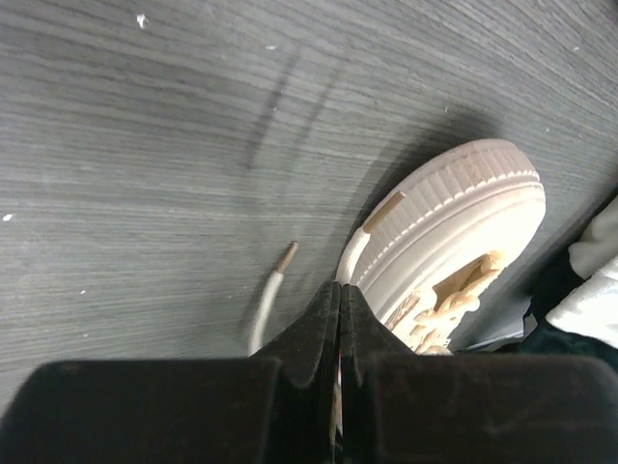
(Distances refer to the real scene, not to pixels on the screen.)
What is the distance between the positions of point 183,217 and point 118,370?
0.441 ft

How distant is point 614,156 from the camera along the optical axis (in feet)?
1.025

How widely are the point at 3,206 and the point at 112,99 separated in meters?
0.047

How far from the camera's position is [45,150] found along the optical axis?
123 millimetres

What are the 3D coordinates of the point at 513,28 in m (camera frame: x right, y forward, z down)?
(0.084, 0.165, -0.084)

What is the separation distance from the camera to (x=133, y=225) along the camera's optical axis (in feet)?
0.511

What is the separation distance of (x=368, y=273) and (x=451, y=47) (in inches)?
4.27

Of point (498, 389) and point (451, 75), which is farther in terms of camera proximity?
point (451, 75)

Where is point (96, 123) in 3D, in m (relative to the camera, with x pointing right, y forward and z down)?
(-0.060, 0.123, -0.031)

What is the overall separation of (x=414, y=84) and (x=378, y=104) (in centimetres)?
1.7

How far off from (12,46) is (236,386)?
10.8cm

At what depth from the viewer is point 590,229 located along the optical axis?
1.303 ft

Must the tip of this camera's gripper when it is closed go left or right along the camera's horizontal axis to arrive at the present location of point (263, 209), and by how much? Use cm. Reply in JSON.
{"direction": "left", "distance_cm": 2.9}

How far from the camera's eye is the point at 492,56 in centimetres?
17.2

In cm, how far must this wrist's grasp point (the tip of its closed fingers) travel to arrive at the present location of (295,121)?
6.1

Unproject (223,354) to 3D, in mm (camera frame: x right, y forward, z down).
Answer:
(-51, 258, 74)

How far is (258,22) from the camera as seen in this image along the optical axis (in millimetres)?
121

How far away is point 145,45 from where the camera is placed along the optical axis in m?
0.114

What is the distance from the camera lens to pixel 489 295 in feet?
1.406

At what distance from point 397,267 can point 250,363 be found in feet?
0.557

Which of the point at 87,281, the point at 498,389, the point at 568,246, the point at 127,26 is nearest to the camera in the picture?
the point at 498,389

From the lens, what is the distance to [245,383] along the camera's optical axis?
0.033 metres

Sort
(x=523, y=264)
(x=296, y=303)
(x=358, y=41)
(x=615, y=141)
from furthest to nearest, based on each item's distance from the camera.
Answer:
(x=523, y=264) → (x=615, y=141) → (x=296, y=303) → (x=358, y=41)

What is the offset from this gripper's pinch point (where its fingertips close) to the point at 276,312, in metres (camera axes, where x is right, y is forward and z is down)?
(-0.029, 0.101, 0.029)

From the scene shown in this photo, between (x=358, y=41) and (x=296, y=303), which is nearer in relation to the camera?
(x=358, y=41)

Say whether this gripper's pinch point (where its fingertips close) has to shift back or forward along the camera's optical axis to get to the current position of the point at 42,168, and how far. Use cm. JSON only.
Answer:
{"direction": "back", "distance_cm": 2.3}
